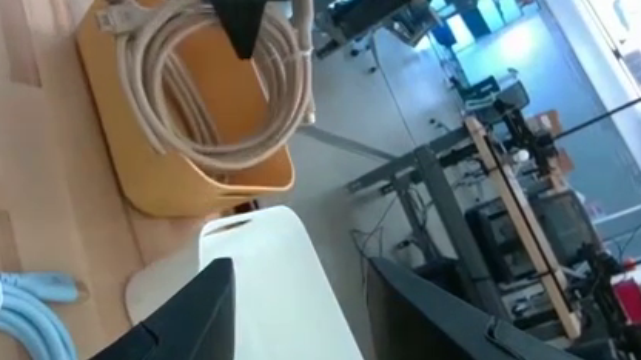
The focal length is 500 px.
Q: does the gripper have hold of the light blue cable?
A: no, the light blue cable is lying on the table and the gripper isn't holding it.
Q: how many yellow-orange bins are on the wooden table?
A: there's just one yellow-orange bin on the table.
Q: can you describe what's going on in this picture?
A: a wooden tabletop has a yellow-orange bin with a coiled beige cable at its opening, a smooth white object and part of a light blue cable. dark gripper fingers show along the bottom edge. behind the table is a tilted view of a workspace with a grey floor, desk frames and assorted equipment.
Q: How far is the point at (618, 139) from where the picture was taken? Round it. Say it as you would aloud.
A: Fourteen feet.
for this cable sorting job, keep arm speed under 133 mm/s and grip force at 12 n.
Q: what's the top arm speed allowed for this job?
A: the arm speed has to stay under 133 mm/s.
